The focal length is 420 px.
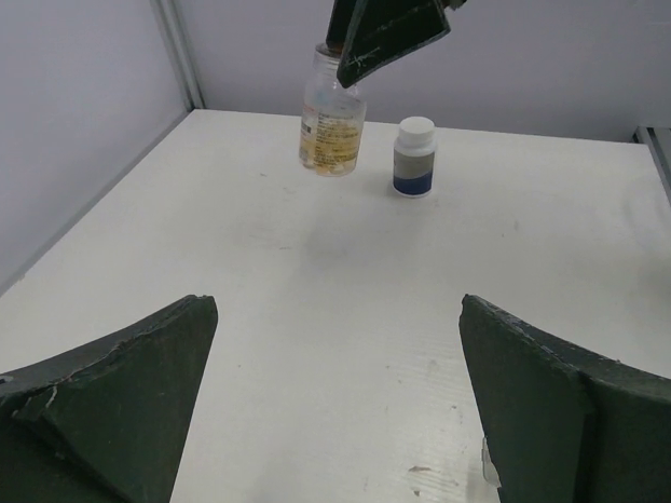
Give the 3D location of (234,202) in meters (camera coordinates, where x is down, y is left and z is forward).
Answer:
(-0.063, 0.130, 0.545)

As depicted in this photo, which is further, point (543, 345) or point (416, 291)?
point (416, 291)

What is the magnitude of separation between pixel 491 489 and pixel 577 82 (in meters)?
0.549

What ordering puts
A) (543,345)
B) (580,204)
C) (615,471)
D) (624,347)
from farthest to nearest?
(580,204) → (624,347) → (543,345) → (615,471)

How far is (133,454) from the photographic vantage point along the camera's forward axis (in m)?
0.094

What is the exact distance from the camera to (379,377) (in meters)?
0.361

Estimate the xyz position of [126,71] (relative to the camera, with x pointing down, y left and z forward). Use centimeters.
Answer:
(-27.2, 31.6, 63.5)

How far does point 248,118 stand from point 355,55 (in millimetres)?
451

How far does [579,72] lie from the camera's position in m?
0.579

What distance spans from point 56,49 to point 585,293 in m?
0.670

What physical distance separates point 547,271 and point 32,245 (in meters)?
0.608

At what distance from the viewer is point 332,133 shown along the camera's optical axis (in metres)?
0.331

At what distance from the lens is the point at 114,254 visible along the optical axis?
49.6cm

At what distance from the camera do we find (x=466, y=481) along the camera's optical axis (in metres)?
0.300

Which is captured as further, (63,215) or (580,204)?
(63,215)

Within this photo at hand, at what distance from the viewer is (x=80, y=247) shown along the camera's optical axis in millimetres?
509

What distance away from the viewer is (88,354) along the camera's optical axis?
90 millimetres

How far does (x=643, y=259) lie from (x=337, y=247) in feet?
1.038

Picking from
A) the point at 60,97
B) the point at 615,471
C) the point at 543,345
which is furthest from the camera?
the point at 60,97

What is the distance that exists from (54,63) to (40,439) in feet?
2.008

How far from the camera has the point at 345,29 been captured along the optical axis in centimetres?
31.8

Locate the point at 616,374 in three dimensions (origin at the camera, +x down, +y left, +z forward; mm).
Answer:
(23, -54, 80)

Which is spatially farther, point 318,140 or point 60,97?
point 60,97
